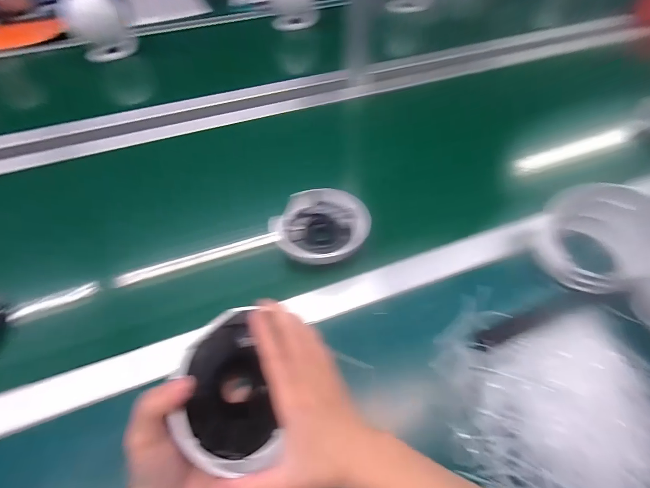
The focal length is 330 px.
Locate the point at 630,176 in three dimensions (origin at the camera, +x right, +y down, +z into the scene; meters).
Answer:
(0.615, -0.136, 0.657)

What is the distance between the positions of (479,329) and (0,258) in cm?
133.5

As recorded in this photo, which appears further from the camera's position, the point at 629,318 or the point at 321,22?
the point at 321,22

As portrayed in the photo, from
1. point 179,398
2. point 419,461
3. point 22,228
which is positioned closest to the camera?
point 179,398

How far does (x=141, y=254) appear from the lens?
1.434m

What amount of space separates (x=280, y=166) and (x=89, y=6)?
24.78 inches

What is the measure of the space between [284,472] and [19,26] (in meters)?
1.456

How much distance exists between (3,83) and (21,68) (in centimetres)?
7.6

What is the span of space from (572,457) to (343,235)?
0.325 m

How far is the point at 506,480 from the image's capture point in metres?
0.292

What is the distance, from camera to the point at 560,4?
46.99 inches

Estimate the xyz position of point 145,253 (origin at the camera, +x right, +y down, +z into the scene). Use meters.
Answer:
(-0.791, 0.043, 1.435)

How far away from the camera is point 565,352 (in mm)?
351

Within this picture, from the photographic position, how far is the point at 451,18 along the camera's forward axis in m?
1.161

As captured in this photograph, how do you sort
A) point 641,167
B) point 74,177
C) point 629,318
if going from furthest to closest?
point 74,177 > point 641,167 > point 629,318

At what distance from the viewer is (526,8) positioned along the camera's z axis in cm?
119.5

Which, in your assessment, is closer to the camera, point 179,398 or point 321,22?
point 179,398

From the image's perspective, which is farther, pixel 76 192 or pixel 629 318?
pixel 76 192

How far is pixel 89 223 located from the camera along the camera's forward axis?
131.4 cm

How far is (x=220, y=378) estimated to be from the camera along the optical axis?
26.6cm

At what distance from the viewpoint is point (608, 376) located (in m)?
0.335

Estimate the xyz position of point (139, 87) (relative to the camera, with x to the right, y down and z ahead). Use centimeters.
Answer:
(-50.8, -42.8, 89.2)

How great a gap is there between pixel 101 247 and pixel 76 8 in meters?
0.920
